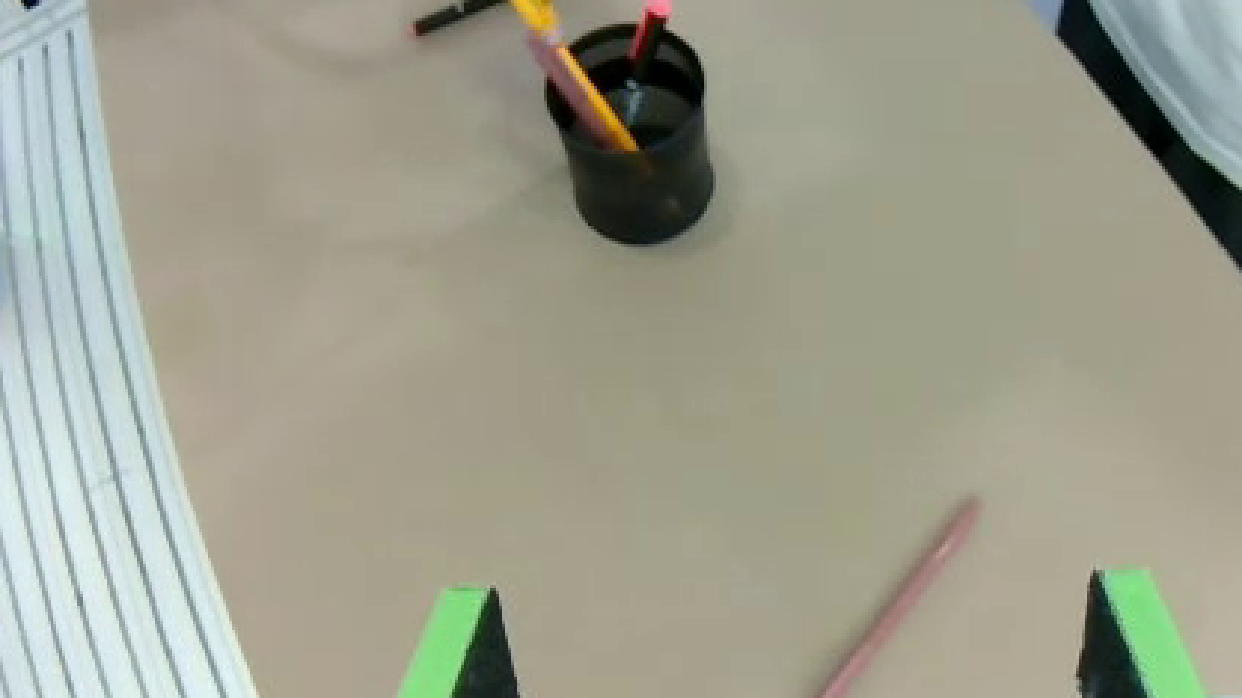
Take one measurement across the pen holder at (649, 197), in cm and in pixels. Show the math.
Actual span: about 12.0 cm
Edges: (618, 24), (638, 240)
Span in pixels = sqrt((638 - 618)^2 + (240 - 24)^2) = 217 px
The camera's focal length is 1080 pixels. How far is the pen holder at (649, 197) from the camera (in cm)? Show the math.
Depth = focal length * actual span / span in pixels = 1080 * 12.0 / 217 = 59.7 cm
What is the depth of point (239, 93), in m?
0.655
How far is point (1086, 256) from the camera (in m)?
0.608
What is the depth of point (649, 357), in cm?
58.1
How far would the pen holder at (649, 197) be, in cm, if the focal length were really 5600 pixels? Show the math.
Depth = focal length * actual span / span in pixels = 5600 * 12.0 / 217 = 309.7 cm
